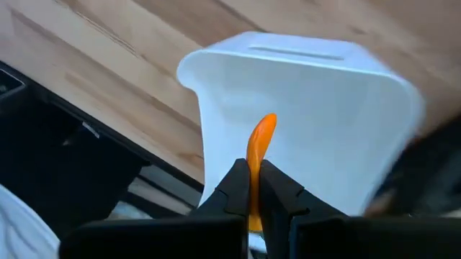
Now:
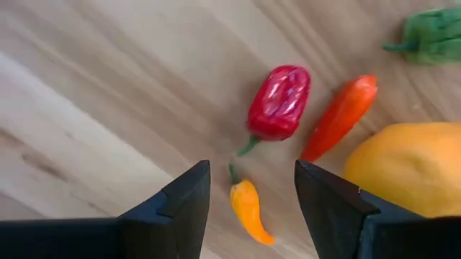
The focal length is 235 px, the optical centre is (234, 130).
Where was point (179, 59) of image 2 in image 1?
out of view
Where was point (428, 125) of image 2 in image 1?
out of view
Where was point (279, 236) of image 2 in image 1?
out of view
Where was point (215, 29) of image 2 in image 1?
out of view
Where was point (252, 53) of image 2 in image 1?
out of view
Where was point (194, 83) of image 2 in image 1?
out of view
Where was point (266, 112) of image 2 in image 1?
out of view
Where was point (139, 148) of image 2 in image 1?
out of view
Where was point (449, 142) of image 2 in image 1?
out of view
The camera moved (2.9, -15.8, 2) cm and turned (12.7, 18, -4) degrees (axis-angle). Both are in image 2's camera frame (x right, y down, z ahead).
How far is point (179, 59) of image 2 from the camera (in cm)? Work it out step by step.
In image 1: out of view, so can't triangulate
Estimated depth ≈ 12.0 cm
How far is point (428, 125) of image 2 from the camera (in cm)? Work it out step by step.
In image 1: out of view, so can't triangulate
Estimated depth ≈ 10.4 cm
